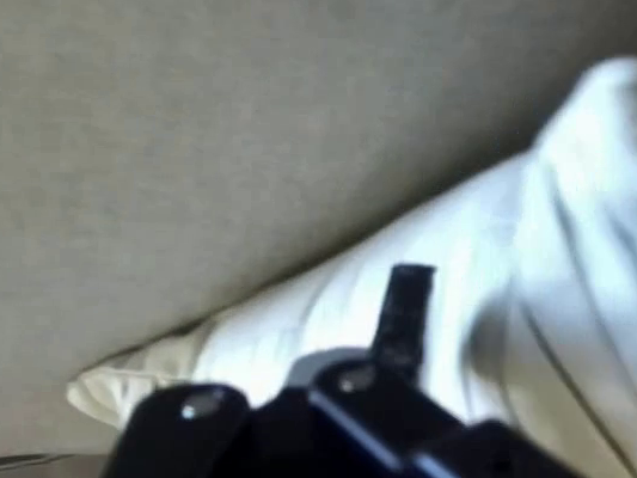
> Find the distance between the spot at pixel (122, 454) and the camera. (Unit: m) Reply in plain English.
It's about 0.106 meters away.
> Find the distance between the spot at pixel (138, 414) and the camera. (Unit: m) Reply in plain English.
It's about 0.114 meters away.
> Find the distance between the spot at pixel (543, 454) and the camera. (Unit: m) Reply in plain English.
It's about 0.092 meters away.
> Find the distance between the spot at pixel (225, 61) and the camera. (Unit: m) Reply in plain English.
It's about 0.208 meters away.
